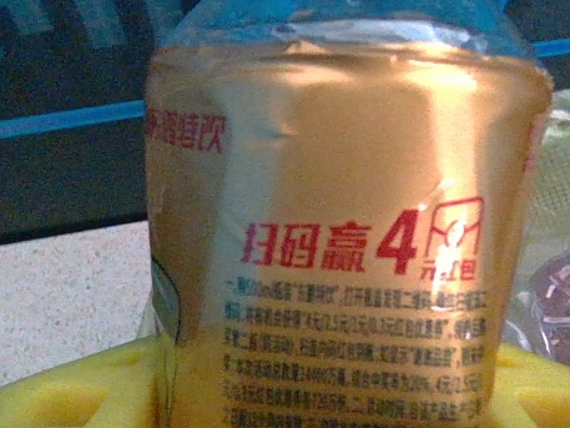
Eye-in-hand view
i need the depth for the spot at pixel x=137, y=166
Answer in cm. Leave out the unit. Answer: 45.3
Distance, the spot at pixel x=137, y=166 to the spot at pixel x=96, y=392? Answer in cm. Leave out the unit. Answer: 40.3
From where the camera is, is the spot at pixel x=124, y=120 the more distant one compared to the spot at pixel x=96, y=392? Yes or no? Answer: yes
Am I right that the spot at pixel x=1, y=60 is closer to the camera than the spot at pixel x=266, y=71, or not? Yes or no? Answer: no
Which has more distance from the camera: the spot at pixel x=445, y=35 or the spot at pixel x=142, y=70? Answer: spot at pixel x=142, y=70
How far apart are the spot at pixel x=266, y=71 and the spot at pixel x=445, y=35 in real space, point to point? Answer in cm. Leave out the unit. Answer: 2.3
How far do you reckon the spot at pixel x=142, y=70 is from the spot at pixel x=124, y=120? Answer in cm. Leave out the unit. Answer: 5.5
